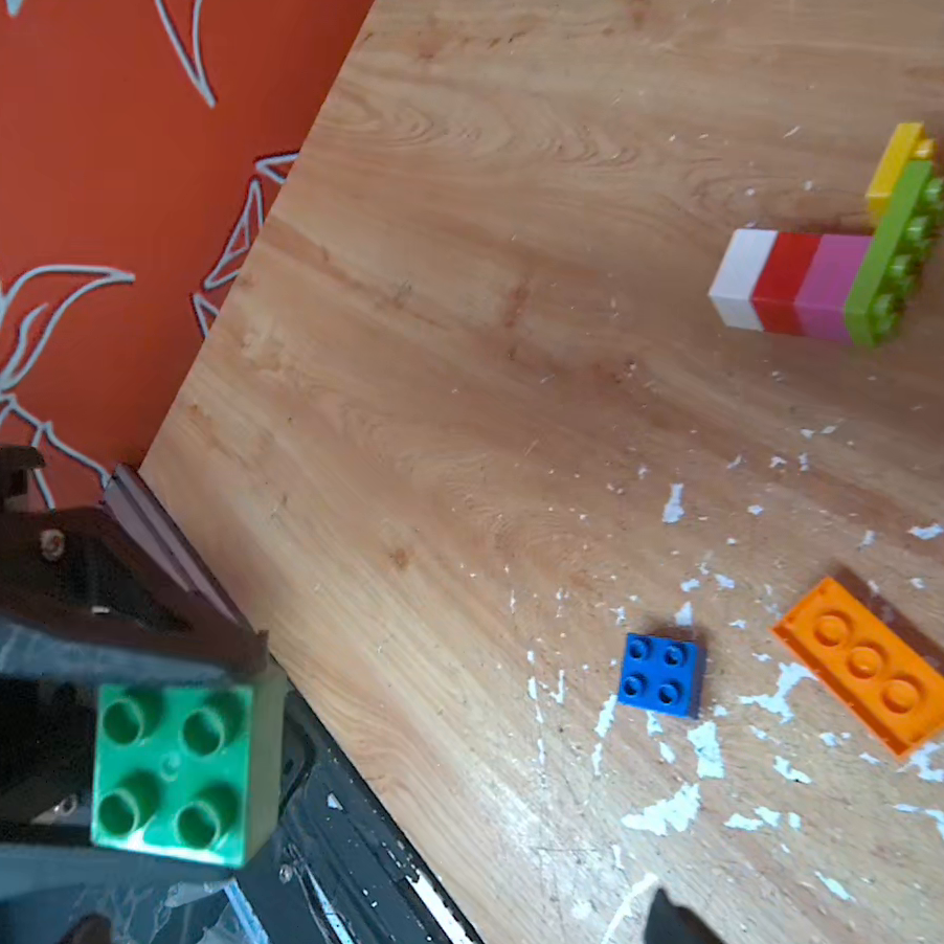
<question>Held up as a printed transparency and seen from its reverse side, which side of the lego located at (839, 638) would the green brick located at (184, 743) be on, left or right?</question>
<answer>Right</answer>
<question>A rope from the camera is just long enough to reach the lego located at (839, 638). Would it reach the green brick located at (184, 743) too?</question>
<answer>Yes</answer>
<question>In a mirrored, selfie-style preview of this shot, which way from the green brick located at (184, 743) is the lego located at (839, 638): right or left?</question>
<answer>Left</answer>
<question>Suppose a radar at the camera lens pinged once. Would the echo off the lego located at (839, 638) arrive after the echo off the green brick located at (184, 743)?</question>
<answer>Yes</answer>
